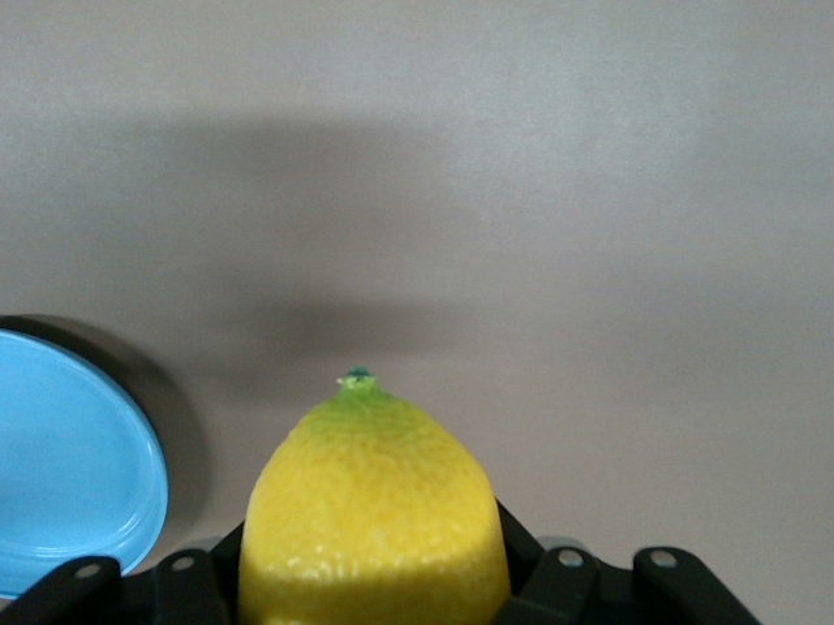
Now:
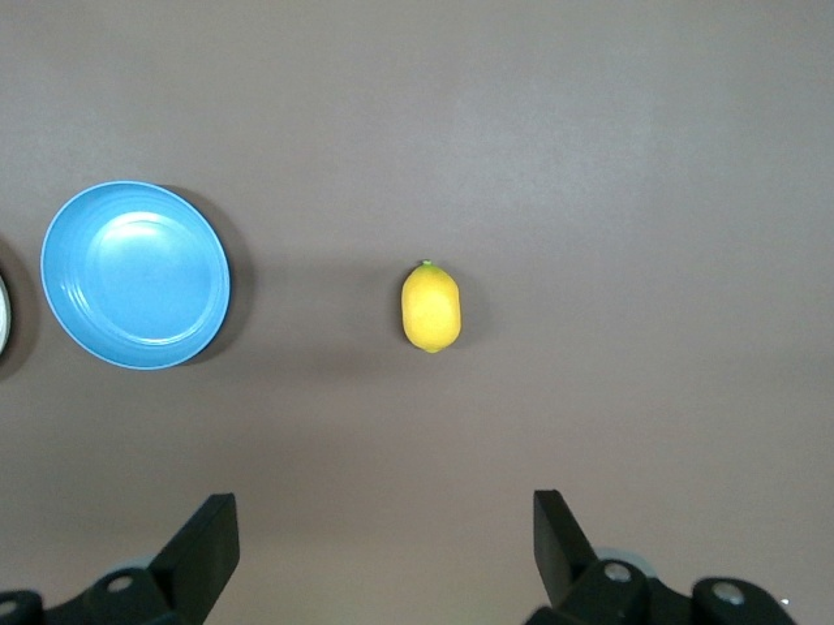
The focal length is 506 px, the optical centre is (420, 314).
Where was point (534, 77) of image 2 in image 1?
[688, 138]
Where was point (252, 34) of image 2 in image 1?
[167, 50]
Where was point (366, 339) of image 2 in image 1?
hidden
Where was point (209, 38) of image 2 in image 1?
[83, 56]
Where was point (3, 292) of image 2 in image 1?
out of view
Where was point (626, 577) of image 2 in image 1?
on the gripper
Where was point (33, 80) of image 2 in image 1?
out of view
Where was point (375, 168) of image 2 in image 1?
[403, 289]
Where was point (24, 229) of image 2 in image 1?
out of view
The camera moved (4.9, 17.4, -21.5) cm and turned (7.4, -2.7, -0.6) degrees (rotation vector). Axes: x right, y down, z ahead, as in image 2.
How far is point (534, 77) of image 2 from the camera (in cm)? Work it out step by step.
In image 1: (688, 138)
Lens distortion: small
Corrected for the turn = (688, 138) rotated by (-7.4, 2.7, 0.6) degrees = (711, 208)
Disparity in x = 711 - 534 = 177 px
Pixels from centre = 711 - 420 = 291 px
Depth = (focal length * move right - pixels from centre * move ahead) / disparity = (506 * 4.9 - 291 * (-21.5)) / 177 = (2479.4 - (-6256.5)) / 177 = 8735.9 / 177 = 49.4 cm
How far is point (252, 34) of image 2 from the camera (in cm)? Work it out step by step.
In image 1: (167, 50)
Lens distortion: small
Corrected for the turn = (167, 50) rotated by (-7.4, 2.7, 0.6) degrees = (211, 131)
Disparity in y = 131 - 34 = 97 px
Pixels from centre = 131 - 314 = -183 px
Depth = (focal length * move down - pixels from centre * move ahead) / disparity = (506 * 17.4 - (-183) * (-21.5)) / 97 = (8804.4 - 3934.5) / 97 = 4869.9 / 97 = 50.2 cm
